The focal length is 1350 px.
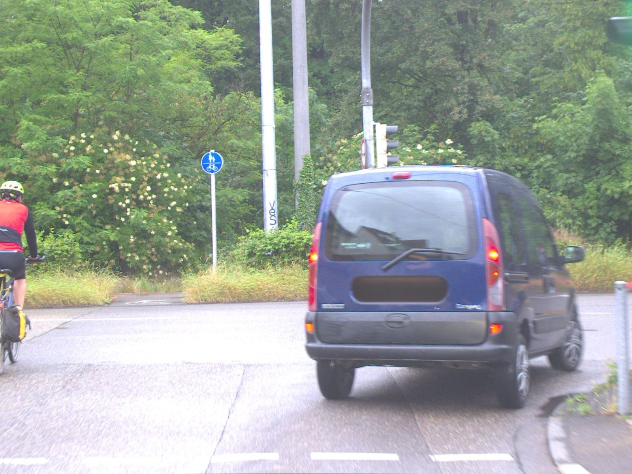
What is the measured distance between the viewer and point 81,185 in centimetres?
3029

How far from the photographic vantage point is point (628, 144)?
3064cm

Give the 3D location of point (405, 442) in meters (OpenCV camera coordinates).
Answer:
(0.58, 1.34, 8.90)

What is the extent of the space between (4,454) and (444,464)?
9.02 feet

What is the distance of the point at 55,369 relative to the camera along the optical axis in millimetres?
12949

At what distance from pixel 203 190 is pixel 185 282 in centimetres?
305

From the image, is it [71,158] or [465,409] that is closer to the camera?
[465,409]

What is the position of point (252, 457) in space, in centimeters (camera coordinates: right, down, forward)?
(-39, 133, 822)

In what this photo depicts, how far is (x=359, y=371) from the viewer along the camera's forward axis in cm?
1065

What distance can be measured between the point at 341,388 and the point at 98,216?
66.2 ft

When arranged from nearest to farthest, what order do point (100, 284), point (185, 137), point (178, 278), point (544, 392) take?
point (544, 392), point (100, 284), point (178, 278), point (185, 137)

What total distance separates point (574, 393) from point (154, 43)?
71.5 ft

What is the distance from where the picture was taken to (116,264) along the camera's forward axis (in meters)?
30.5

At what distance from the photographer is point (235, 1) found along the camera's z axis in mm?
60370

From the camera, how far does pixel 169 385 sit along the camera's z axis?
11.6 m

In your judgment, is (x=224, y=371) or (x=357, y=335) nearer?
(x=357, y=335)

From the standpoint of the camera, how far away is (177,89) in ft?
102

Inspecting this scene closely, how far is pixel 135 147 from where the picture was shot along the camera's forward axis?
30.9 meters

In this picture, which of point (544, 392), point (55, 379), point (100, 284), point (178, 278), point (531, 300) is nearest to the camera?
point (531, 300)

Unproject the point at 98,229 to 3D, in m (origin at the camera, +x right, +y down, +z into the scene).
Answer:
(-4.80, -0.17, 29.79)

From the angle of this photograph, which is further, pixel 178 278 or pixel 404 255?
pixel 178 278

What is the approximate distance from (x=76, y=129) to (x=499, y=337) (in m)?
24.9

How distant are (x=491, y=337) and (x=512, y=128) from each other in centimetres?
2648
